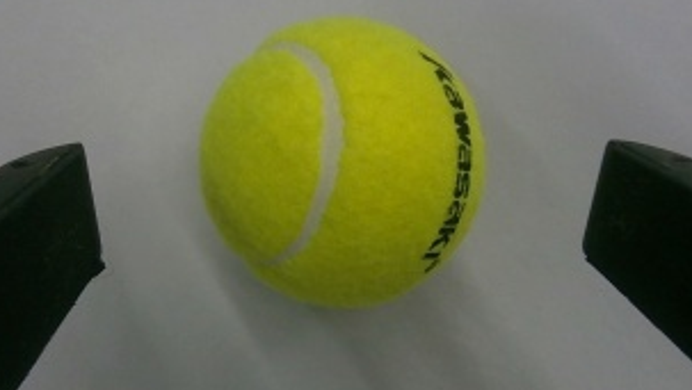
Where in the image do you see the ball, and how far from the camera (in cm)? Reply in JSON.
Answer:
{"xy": [343, 163], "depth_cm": 9.2}

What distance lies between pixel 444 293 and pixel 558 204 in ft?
0.15

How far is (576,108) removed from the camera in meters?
0.17

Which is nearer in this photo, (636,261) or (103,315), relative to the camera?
(636,261)

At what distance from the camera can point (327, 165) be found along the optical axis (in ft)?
0.30

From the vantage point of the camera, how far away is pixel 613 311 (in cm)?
15.1

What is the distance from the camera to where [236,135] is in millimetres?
98

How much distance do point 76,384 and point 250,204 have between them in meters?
0.09

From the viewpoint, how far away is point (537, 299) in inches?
5.91

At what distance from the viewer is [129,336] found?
14.0cm

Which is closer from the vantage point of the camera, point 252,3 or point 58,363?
point 58,363

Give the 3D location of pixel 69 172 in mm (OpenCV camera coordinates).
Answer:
(-45, -4, 78)

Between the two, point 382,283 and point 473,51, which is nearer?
point 382,283

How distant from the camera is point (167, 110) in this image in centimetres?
15.6

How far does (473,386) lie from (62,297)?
0.363ft

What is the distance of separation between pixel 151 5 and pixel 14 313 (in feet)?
0.43

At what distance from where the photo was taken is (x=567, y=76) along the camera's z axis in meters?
0.17

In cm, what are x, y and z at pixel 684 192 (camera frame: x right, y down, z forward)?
(4.8, 0.0, 7.5)
